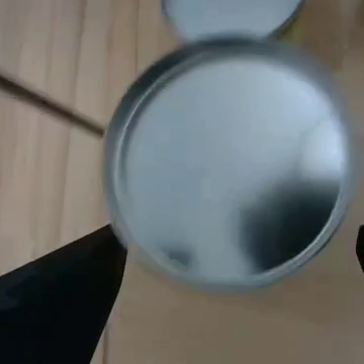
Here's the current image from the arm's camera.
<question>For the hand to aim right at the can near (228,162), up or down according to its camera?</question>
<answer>up</answer>
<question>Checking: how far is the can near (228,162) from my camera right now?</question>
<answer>approximately 7.8 cm</answer>
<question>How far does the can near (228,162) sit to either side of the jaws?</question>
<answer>left 0.8 cm</answer>
